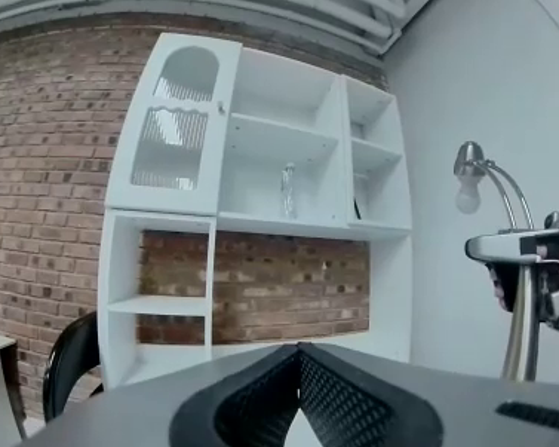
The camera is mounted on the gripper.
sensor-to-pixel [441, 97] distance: 0.949 metres.
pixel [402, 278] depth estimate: 0.786 metres.
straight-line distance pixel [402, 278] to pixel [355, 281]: 0.268 metres.
